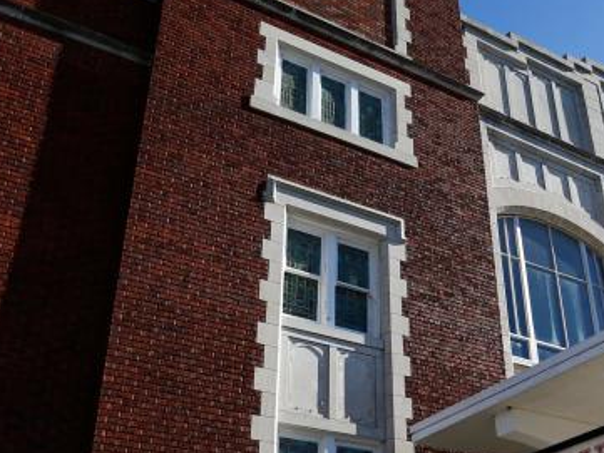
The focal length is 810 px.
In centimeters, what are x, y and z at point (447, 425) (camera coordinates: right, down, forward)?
(176, 239, 950)

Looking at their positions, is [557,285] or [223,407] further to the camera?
[557,285]

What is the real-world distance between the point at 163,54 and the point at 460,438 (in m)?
6.89

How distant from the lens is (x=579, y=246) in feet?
52.1

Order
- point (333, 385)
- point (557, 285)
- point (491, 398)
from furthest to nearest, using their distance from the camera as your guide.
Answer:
point (557, 285), point (333, 385), point (491, 398)

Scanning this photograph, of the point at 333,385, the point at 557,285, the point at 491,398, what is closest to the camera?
the point at 491,398

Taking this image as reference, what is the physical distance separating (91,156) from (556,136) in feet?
32.7

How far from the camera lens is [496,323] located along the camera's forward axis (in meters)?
12.5

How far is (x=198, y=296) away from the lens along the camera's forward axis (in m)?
10.3

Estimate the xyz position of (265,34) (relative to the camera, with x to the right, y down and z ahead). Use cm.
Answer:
(-55, -307, 1335)

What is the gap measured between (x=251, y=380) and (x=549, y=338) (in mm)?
6414

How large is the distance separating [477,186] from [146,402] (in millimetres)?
7194

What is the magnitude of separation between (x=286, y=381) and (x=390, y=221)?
10.6ft

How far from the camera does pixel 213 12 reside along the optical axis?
13071mm

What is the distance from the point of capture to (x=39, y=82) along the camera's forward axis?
1190 cm

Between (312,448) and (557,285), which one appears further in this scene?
(557,285)

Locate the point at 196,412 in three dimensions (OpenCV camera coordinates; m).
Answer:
(-1.21, 2.19, 9.57)

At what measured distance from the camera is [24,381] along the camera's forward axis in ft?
31.5

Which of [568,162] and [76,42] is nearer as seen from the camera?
[76,42]

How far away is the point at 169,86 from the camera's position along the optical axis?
11.9 metres

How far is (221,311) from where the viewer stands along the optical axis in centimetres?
1037

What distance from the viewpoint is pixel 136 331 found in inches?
385

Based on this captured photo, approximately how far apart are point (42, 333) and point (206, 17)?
564cm
